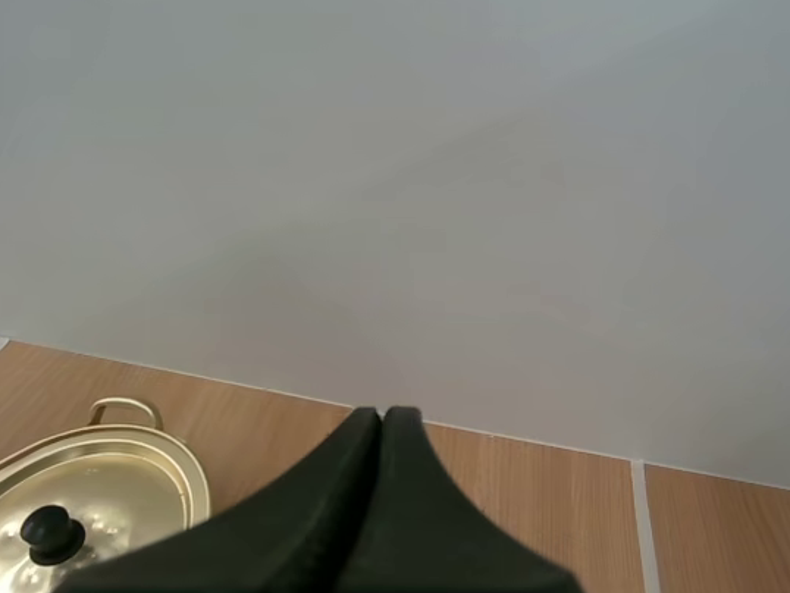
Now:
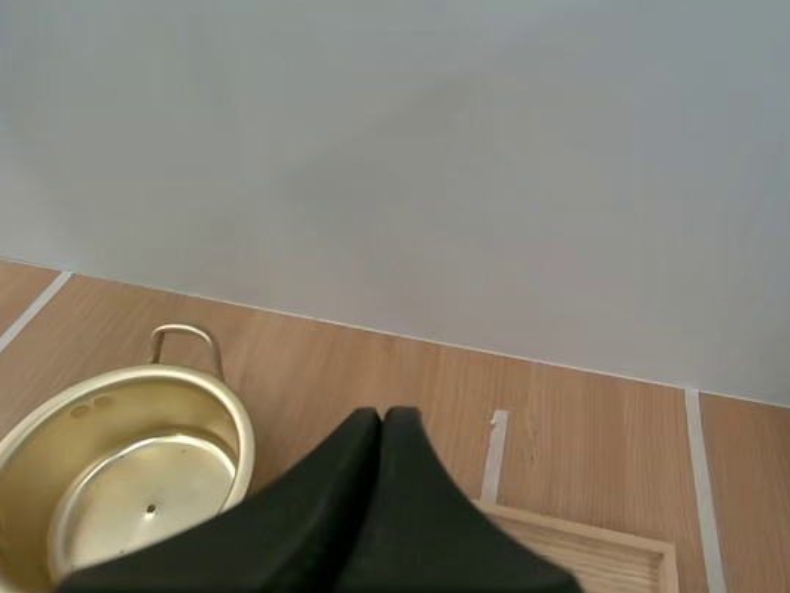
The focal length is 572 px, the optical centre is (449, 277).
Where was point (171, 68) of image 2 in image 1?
[131, 144]
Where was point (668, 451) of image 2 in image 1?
[616, 523]
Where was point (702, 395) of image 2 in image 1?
[647, 466]
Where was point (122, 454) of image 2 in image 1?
hidden
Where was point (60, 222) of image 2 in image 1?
[2, 288]
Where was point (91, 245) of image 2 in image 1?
[33, 312]
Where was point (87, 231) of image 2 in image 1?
[30, 297]
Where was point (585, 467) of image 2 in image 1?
[534, 541]
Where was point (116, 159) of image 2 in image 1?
[68, 227]
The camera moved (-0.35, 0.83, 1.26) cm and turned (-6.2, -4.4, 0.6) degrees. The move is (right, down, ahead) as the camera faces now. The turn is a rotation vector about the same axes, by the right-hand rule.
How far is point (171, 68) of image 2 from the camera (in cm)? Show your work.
Match in image 1: (131, 144)
Lens distortion: small
Without the rotation = (131, 144) rotated by (6.2, 4.4, -0.6) degrees = (176, 87)
Parallax in y = 87 - 68 = 19 px
Pixels from centre = 87 - 277 = -190 px
Depth = (focal length * move down - pixels from centre * move ahead) / parallax = (572 * 0.83 - (-190) * 1.26) / 19 = (474.76 - (-239.4)) / 19 = 714.16 / 19 = 37.6 cm
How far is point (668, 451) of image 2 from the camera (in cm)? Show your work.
Match in image 1: (616, 523)
Lens distortion: small
Without the rotation = (616, 523) rotated by (6.2, 4.4, -0.6) degrees = (659, 456)
Parallax in x = 659 - 668 = -9 px, too small to triangulate
Depth ≈ 46.0 cm
